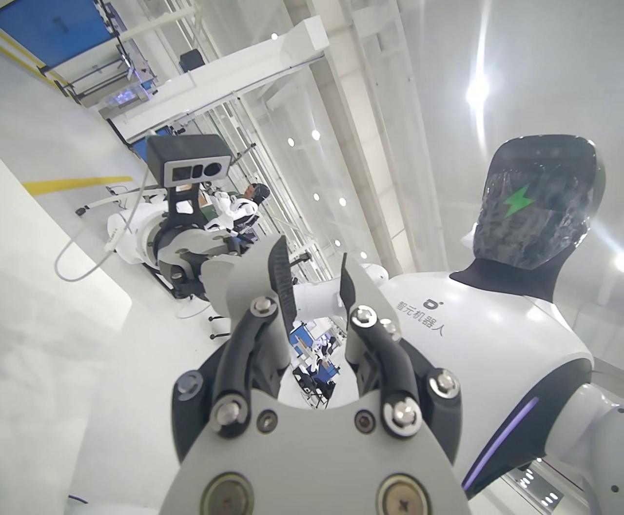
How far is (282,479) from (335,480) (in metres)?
0.012

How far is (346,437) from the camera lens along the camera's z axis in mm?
60

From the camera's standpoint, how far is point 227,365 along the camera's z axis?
7.5 centimetres

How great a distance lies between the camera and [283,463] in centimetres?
5.6

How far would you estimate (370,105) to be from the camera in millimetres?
4369

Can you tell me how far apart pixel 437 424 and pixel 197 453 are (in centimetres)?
6.7

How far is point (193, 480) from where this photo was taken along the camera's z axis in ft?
0.173

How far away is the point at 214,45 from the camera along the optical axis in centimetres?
513.5

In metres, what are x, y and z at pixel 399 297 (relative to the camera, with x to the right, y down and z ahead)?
(0.166, 0.078, 0.461)

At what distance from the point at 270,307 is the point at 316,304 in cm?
43.9

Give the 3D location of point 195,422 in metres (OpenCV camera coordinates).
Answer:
(-0.037, 0.050, 0.069)

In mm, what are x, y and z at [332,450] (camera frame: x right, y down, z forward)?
(4, 49, 58)

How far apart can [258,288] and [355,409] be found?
61 mm

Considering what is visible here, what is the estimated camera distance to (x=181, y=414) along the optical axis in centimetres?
6.9

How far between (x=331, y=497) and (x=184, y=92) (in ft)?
20.442

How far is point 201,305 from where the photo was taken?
267.1cm

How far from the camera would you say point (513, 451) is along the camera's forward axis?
236mm
